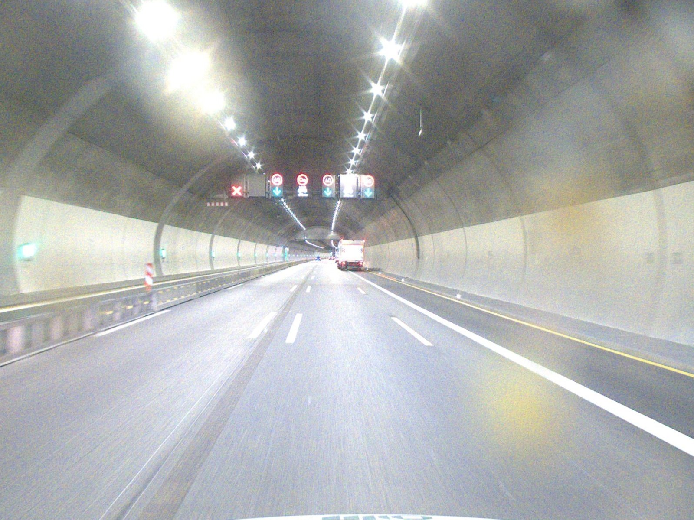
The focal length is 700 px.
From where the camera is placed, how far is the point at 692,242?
13749 mm

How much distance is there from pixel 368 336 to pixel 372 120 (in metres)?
19.6

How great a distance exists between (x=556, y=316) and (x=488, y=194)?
29.6 ft

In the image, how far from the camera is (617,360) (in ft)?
39.1

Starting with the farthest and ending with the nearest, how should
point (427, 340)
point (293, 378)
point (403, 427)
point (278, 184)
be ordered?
point (278, 184)
point (427, 340)
point (293, 378)
point (403, 427)

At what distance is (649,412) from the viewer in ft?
24.3

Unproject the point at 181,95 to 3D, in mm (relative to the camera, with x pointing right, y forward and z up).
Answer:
(-6158, 26037, 5852)

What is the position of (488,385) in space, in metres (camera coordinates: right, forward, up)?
(1.78, 8.87, -1.51)

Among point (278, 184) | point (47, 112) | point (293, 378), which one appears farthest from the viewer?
point (278, 184)

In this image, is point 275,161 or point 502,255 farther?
point 275,161

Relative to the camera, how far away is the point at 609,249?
17.7m

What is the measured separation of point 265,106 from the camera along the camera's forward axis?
1257 inches

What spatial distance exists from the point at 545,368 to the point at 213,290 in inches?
742

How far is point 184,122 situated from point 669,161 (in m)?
20.9

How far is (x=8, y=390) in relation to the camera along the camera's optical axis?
7.65 metres

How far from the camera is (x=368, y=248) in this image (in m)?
78.9

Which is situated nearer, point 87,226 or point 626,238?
point 626,238

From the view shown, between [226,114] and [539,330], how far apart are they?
1975cm

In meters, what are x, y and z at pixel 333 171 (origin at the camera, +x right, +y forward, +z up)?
(-1.09, 55.11, 6.64)

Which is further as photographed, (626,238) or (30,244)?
(30,244)

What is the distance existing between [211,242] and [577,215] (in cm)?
4500

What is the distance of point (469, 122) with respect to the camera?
23.6 m

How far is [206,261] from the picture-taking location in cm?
5841
